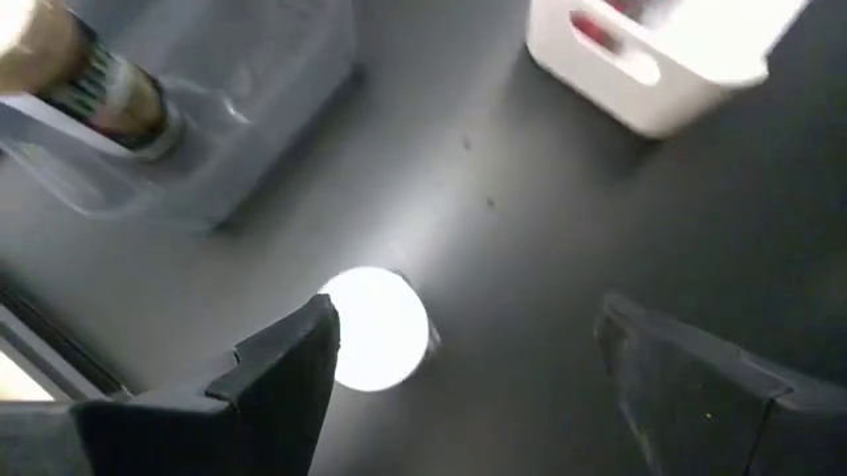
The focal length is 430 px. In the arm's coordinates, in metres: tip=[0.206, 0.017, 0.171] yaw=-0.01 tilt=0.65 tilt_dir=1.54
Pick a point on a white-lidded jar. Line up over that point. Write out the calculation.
White-lidded jar: pixel (375, 328)
Going straight down, the gripper lands at: (441, 350)
Gap right in the image ≈ -0.029 m
Gap up in the image ≈ 0.002 m
Image right, in the arm's axes = (cos(yaw), sin(yaw)) = (cos(-0.01), sin(-0.01)) = (1.000, -0.010)
Image up, in the arm's axes = (-sin(yaw), cos(yaw)) = (0.010, 1.000)
Move = gap right × image right + gap up × image up = -0.029 × (1.000, -0.010) + 0.002 × (0.010, 1.000) = (-0.029, 0.002) m
Goal = tip + move = (0.206, 0.017) + (-0.029, 0.002) = (0.177, 0.019) m
Distance to move = √((-0.029)² + 0.002²) = 0.029 m
Lined up already (within 0.02 m)? 0.029 ≥ 0.02, so no
